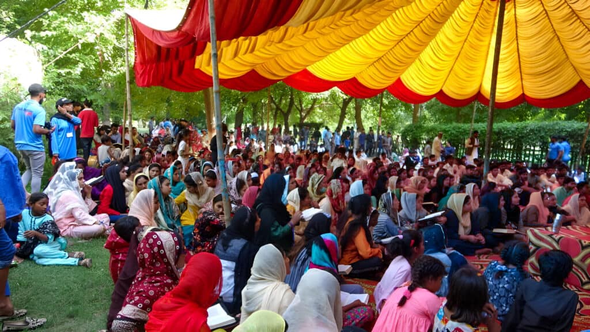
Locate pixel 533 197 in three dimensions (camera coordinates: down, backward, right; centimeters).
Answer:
(49, -688, 372)

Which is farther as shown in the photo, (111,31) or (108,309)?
(111,31)

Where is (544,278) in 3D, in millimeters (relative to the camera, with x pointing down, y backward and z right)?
(793, -3119, 1762)

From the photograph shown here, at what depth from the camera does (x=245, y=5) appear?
4031mm

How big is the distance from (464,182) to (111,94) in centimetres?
1043

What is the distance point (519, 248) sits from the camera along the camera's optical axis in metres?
3.56

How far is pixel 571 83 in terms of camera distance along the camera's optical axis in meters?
10.3

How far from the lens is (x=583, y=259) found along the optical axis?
4.34 metres

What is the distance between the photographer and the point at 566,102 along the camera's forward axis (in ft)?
36.8

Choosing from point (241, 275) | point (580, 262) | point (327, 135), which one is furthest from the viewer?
point (327, 135)

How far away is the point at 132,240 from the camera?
3.44m

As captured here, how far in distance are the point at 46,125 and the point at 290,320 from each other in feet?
19.4

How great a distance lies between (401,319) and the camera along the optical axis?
9.18ft

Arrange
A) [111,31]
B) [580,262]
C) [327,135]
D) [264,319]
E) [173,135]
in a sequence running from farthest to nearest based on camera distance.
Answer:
[327,135], [173,135], [111,31], [580,262], [264,319]

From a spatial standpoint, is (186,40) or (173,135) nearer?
(186,40)

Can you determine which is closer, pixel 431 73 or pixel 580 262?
pixel 580 262

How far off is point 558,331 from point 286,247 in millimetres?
2840

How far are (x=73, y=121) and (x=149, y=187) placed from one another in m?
2.94

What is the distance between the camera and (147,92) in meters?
14.1

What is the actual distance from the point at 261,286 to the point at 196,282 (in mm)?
507

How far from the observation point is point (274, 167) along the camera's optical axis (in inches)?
327

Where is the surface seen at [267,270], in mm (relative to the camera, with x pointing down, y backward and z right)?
(695, -2949, -183)

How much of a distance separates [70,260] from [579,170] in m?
11.8
